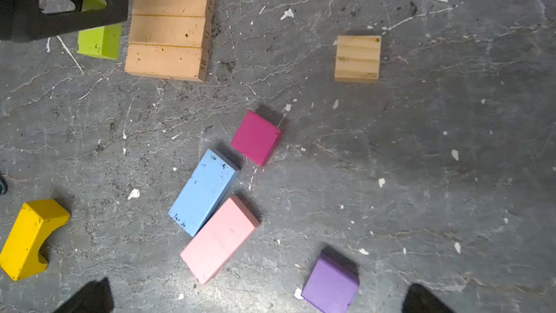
### When packing items in order from the camera's right side to its left side, would the gripper be packed after the lime block at (102, 39)?
No

### If I'm looking into the lens and want the pink bar at (219, 239) moved next to the small tan cube at (357, 58), do I move it to my right or left?
Left

### Always grabbing the leftmost remaining item in view, which of the small tan cube at (357, 58) or the lime block at (102, 39) gets picked second?
The small tan cube

### Suppose the yellow block at (30, 239) slid a tiny bit left within the picture. Would its on-screen distance from the light blue bar at (203, 191) grow?
Yes

### On the horizontal interval spanning the centers of the purple cube at (330, 288) and the light blue bar at (203, 191), which end, right or left, is the light blue bar at (203, 191) at?
Left

### Looking at this photo's reflection in a mirror, which side of the picture is the yellow block at (30, 239) on, right or left?
Right

